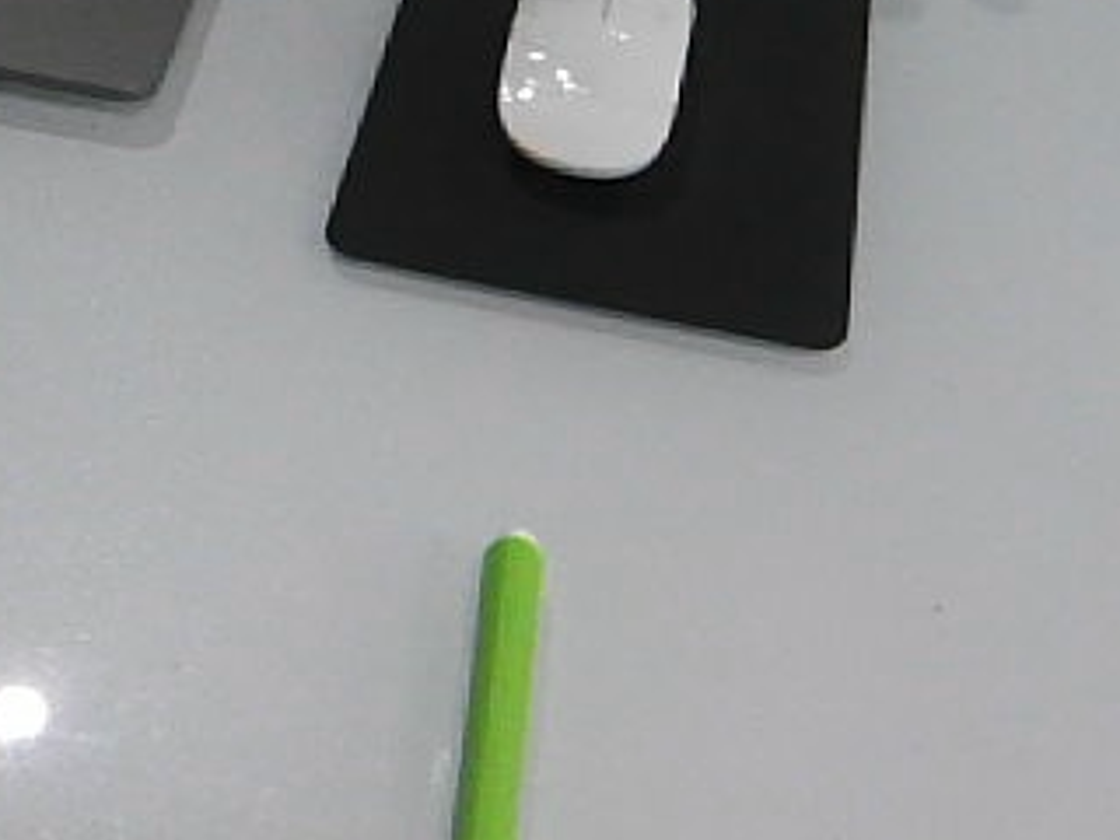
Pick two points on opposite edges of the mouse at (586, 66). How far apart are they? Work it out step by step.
Real span ≈ 5.8 cm
Endpoints: (505, 50), (680, 85)
Apparent span = √((680 − 505)² + (85 − 50)²) = 178 px
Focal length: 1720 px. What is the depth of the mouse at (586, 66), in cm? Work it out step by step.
Distance = focal length × real span / apparent span = 1720 × 5.8 / 178 = 56.0 cm
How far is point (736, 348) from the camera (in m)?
0.527
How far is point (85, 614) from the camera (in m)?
0.438
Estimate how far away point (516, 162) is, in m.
0.557
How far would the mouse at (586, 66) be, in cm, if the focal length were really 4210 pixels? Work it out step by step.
Distance = focal length × real span / apparent span = 4210 × 5.8 / 178 = 137.2 cm
